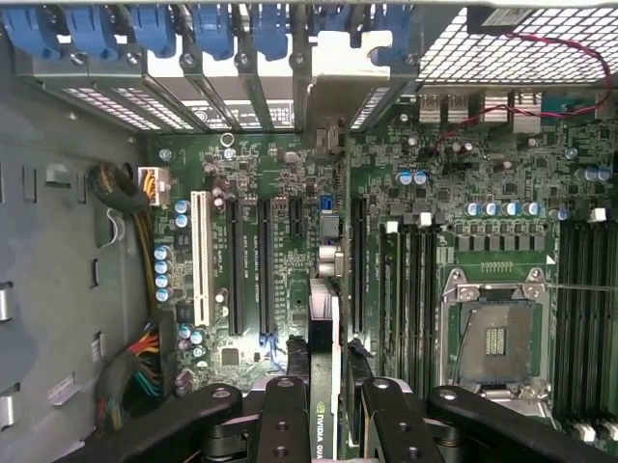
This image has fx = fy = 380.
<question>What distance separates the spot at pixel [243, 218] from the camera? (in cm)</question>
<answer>25.1</answer>
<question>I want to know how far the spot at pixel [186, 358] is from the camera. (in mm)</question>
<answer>255</answer>
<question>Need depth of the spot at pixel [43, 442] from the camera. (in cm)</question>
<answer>15.3</answer>
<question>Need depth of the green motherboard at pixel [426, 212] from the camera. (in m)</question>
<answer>0.236</answer>
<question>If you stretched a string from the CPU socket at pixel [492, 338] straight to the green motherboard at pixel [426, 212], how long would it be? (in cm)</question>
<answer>10.4</answer>
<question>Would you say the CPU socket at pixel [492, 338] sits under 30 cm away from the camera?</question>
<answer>yes</answer>
